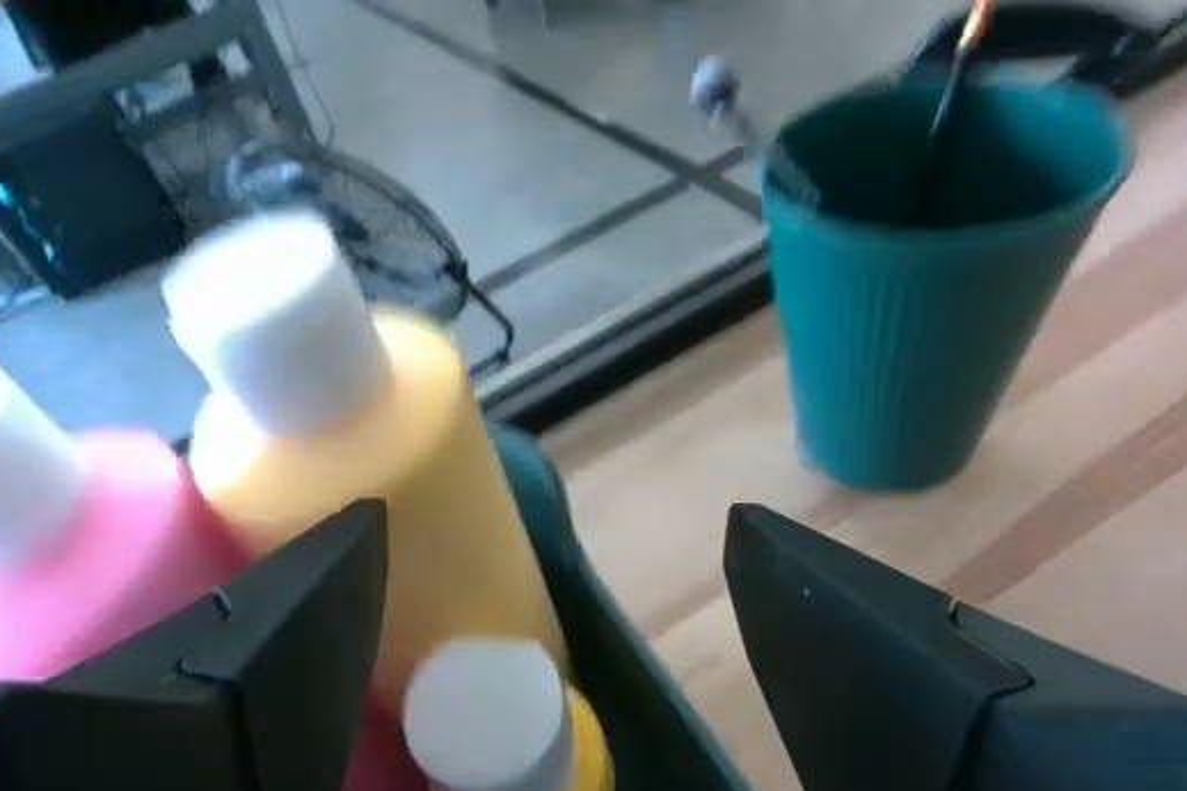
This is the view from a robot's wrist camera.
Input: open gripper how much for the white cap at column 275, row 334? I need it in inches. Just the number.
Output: 1.0
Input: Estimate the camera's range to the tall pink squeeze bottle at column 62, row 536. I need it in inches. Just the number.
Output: 4.3
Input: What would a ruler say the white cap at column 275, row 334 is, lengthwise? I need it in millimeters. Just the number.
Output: 35
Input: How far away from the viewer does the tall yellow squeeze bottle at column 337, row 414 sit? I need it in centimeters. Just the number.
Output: 11.2
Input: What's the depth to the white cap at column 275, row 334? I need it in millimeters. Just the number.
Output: 100
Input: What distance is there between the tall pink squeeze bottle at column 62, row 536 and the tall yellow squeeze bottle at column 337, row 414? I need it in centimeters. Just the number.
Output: 4.4
